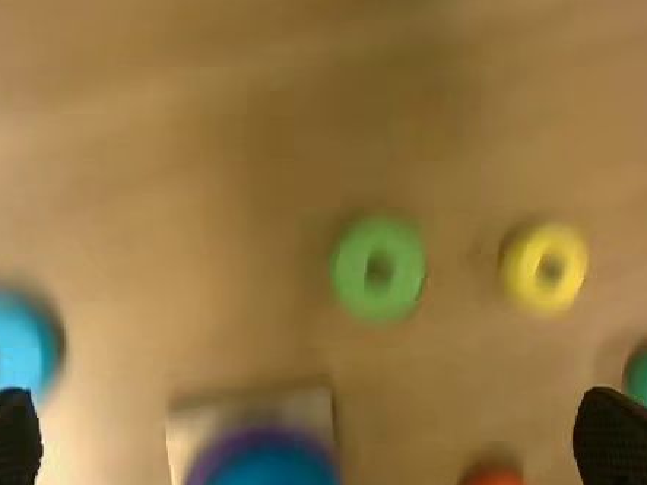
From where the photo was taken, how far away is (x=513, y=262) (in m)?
0.341

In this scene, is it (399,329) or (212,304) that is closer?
(212,304)

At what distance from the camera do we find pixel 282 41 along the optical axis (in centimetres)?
32.2

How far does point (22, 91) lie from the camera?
0.935ft

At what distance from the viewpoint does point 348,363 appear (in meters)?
0.327

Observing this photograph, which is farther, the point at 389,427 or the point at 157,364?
the point at 389,427

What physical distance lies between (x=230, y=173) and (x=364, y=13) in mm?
126

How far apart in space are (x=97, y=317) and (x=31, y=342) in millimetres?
34

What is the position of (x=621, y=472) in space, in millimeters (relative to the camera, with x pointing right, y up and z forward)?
(37, -29, 73)

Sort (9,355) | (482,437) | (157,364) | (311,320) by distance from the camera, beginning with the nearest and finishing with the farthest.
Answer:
(9,355) < (157,364) < (311,320) < (482,437)

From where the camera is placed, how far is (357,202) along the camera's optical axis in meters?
0.331

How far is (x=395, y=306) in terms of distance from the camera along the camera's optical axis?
1.030 ft

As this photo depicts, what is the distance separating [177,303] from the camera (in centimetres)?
30.3

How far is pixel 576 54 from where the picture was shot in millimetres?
375

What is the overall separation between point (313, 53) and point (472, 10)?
109mm

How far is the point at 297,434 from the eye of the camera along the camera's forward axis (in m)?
0.311

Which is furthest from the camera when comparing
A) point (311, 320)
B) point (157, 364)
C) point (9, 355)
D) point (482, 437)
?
point (482, 437)

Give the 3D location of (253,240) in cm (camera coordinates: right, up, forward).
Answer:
(-3.9, 0.1, 31.4)

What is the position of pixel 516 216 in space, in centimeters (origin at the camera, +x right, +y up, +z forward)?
(11.9, 1.6, 35.8)

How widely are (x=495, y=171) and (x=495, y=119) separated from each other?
33 millimetres

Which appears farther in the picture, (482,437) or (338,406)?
(482,437)

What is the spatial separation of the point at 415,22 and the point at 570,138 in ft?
0.410

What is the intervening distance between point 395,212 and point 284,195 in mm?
67
